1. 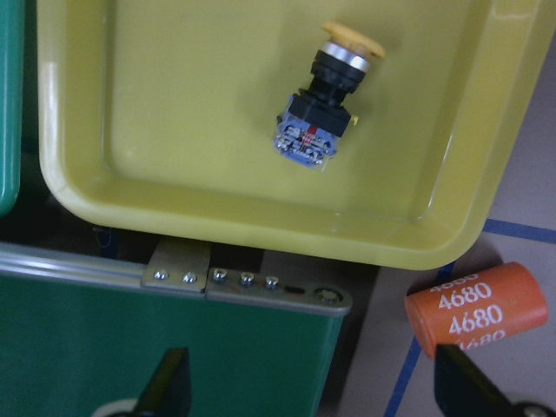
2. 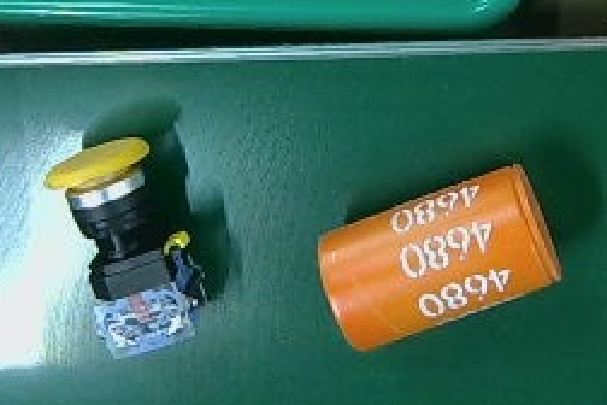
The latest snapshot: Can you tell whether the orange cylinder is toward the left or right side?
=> Right
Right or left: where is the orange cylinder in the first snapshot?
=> Right
